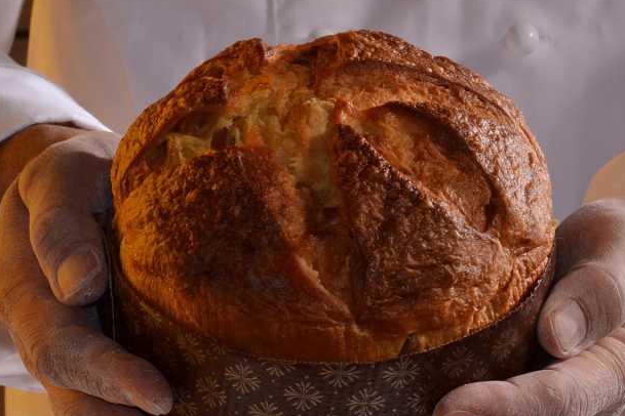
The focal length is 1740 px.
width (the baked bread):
16.2cm
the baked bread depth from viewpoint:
64.5cm
